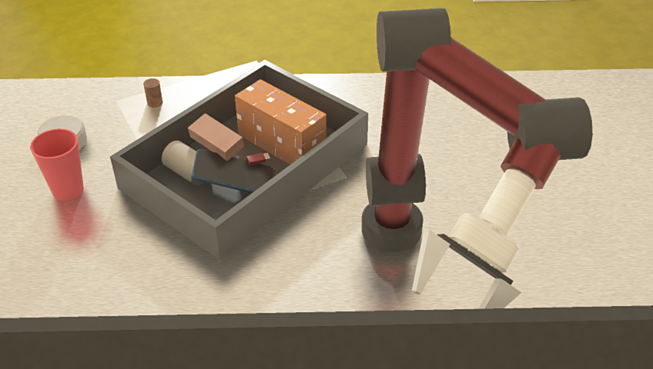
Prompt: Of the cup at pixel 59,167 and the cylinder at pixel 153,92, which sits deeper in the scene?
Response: Farther: the cylinder

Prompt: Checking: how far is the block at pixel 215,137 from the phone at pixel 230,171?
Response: Best guess: 7 cm.

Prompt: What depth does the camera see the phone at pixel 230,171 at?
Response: Approximately 143 cm.

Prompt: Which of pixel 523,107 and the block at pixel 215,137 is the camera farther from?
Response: The block at pixel 215,137 is the more distant one.

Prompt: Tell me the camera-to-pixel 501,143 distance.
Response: I'd estimate 155 cm.

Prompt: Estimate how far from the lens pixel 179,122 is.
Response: It's about 150 cm away.

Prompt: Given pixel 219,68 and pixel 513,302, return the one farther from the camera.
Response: That's pixel 219,68.

